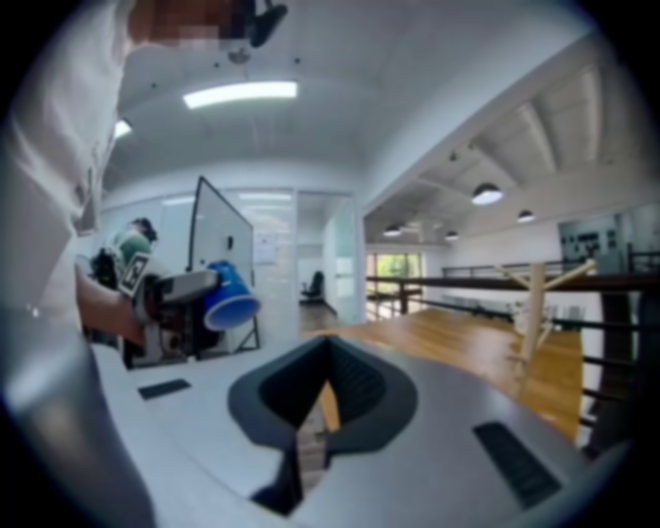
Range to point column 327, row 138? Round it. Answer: 8 feet
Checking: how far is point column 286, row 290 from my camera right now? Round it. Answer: 7 feet
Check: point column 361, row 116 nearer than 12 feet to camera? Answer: yes
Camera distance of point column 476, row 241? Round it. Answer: 17 feet
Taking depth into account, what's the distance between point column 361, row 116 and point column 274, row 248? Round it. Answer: 9 feet
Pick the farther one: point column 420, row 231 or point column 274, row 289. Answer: point column 420, row 231
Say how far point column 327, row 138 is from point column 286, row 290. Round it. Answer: 9 feet
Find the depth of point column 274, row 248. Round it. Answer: 7 feet
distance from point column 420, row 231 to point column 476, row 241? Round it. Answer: 9 feet
